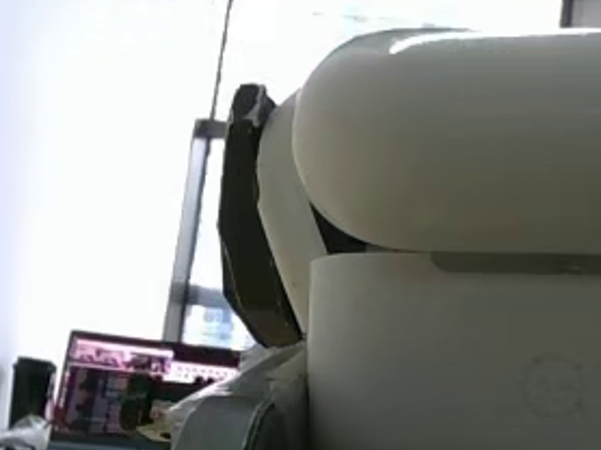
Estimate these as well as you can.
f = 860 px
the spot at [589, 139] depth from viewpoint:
7.7 cm
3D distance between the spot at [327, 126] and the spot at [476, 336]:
2.6 cm
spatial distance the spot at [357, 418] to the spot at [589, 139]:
3.8 cm
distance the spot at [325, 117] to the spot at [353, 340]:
2.4 cm
